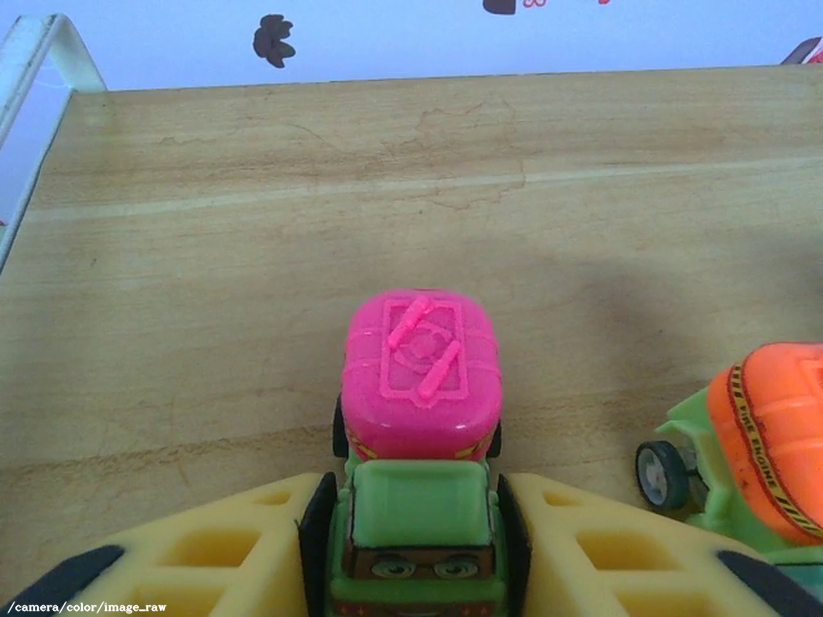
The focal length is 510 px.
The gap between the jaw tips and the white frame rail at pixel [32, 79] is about 14 cm.
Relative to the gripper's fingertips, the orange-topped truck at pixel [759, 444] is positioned 5 cm right, 2 cm up and 1 cm back.
